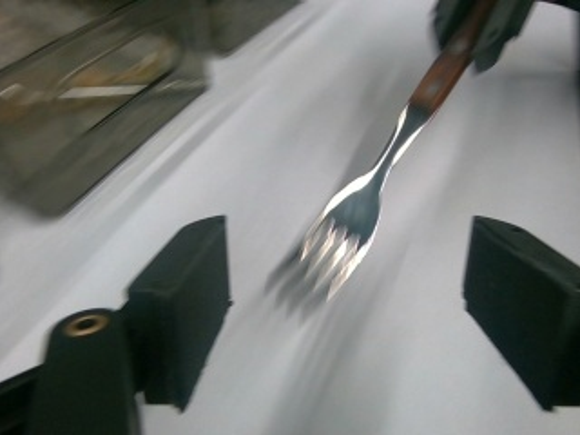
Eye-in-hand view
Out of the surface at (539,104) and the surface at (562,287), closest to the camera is the surface at (562,287).
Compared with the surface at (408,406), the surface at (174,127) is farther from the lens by 10.3 centimeters.
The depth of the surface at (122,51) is 20.4 centimeters.
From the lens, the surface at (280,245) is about 20.3 centimeters away.
